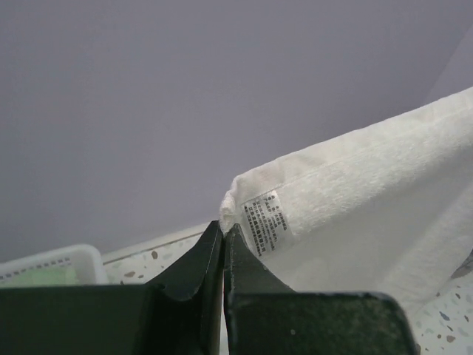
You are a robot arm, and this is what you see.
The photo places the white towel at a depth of 7.7 inches.
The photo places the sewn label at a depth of 6.4 inches.
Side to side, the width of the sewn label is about 0.9 inches.
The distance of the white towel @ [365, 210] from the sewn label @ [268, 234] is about 3.0 inches.
